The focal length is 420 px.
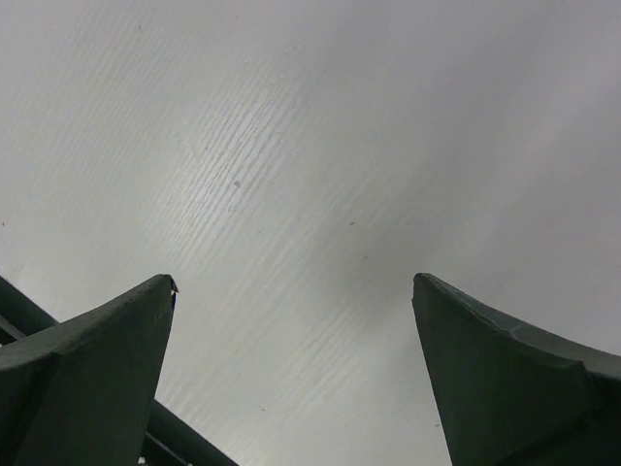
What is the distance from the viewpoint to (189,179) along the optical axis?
245mm

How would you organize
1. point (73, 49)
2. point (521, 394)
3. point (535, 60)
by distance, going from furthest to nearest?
point (73, 49) > point (535, 60) > point (521, 394)

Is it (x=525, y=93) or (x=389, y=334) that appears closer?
(x=525, y=93)

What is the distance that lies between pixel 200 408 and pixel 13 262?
159mm

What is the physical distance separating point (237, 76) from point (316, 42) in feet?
0.155

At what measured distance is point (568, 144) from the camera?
0.214 meters

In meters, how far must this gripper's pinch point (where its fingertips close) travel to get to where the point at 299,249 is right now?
0.092

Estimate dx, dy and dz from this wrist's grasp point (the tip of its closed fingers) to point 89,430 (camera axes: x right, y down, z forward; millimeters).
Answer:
(-41, 25, -62)

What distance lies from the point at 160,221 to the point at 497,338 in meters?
0.211

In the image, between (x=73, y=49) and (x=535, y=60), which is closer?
(x=535, y=60)

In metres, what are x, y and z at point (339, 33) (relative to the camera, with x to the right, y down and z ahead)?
(0.015, -0.105, 0.222)

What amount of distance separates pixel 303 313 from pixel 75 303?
153 mm

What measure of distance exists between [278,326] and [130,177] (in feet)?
0.418

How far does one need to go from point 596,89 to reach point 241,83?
7.11 inches

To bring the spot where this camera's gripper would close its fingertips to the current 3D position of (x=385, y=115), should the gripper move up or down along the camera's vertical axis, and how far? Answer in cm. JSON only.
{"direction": "up", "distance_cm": 8.0}

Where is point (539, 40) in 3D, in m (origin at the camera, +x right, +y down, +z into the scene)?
(0.113, -0.095, 0.209)

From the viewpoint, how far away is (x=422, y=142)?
223 millimetres

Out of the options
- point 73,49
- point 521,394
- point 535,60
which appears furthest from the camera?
point 73,49

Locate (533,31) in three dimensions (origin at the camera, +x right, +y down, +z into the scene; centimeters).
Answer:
(10.9, -9.9, 20.9)

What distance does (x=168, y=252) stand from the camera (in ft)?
0.833

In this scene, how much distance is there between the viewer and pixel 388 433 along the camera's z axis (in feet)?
0.821

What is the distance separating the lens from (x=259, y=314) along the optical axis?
25.1 centimetres

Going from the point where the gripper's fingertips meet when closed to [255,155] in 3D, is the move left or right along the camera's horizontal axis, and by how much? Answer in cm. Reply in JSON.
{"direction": "left", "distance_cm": 2.4}

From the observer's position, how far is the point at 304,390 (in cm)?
25.4

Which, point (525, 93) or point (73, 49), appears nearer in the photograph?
point (525, 93)

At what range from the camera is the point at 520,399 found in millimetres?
80

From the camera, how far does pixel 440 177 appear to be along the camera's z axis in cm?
22.5
